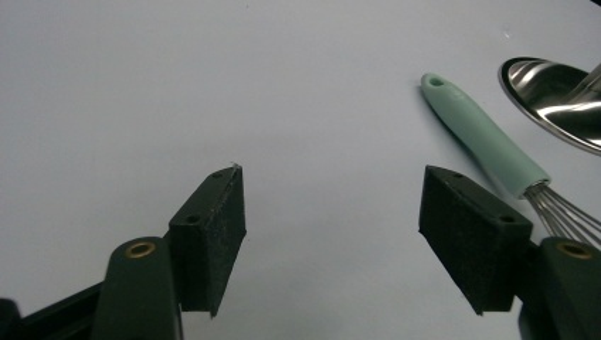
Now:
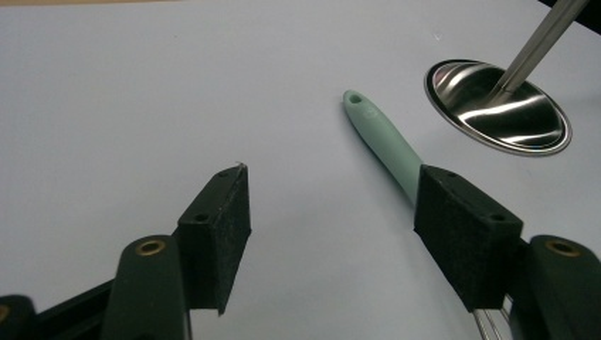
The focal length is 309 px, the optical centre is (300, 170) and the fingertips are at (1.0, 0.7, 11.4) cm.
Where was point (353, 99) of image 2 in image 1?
[434, 82]
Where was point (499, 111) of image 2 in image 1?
[584, 108]
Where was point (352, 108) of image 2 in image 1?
[432, 91]
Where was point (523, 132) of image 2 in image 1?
out of view
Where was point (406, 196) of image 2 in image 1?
[492, 182]
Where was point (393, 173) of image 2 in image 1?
[479, 159]
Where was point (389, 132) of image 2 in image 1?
[476, 115]
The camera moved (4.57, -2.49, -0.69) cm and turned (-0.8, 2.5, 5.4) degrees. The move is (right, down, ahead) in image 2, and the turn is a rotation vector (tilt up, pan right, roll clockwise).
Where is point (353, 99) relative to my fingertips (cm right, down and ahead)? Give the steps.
In image 1: (434, 82)
Lens distortion: small
Without the rotation = (434, 82) rotated by (0.8, -2.5, -5.4) degrees = (410, 67)
Shift in x = 410 - 353 = 57 px
Pixels from centre = 410 - 300 = 110 px
Depth = (focal length × move right - pixels from centre × move ahead) / shift = (309 × 4.57 - 110 × (-0.69)) / 57 = (1412.13 - (-75.9)) / 57 = 1488.03 / 57 = 26.1 cm
Right of the camera = (x - centre x) × depth / focal length = (353 - 300) × 26.1 / 309 = 4.5 cm
Down from the camera = (y - centre y) × depth / focal length = (99 - 170) × 26.1 / 309 = -6.0 cm
From the fingertips = (right, down, depth) - fingertips = (4.5, -6.0, 26.1) - (1.0, 0.7, 11.4) = (3.5, -6.7, 14.7) cm
Is that point where the fingertips would close? no
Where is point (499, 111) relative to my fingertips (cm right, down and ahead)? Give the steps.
In image 1: (584, 108)
Lens distortion: small
Without the rotation = (584, 108) rotated by (0.8, -2.5, -5.4) degrees = (554, 81)
Shift in x = 554 - 499 = 55 px
Pixels from centre = 554 - 300 = 254 px
Depth = (focal length × move right - pixels from centre × move ahead) / shift = (309 × 4.57 - 254 × (-0.69)) / 55 = (1412.13 - (-175.26)) / 55 = 1587.39 / 55 = 28.9 cm
Right of the camera ≈ 18.8 cm
Down from the camera ≈ -5.6 cm
From the fingertips = (right, down, depth) - fingertips = (18.8, -5.6, 28.9) - (1.0, 0.7, 11.4) = (17.8, -6.3, 17.5) cm
Is that point where the fingertips would close? no
